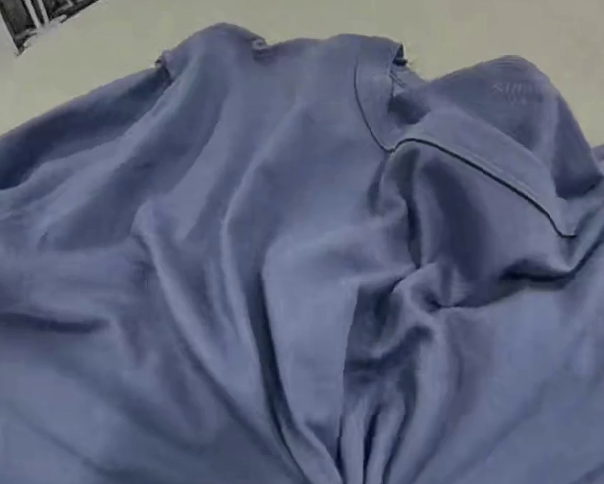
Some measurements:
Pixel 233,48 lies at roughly 248 millimetres from the camera.
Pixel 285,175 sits 181 millimetres from the camera.
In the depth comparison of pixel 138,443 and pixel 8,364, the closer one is pixel 138,443.
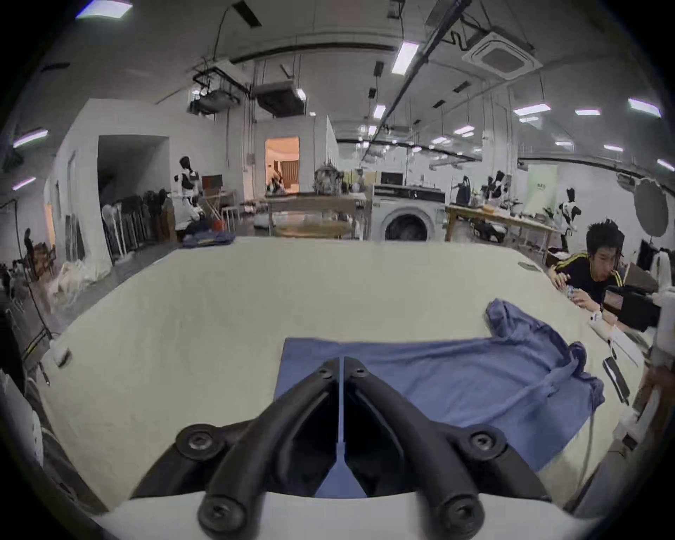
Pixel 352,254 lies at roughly 812 millimetres from the camera.
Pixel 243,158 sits 4907 millimetres from the camera.
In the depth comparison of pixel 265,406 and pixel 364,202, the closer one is pixel 265,406.
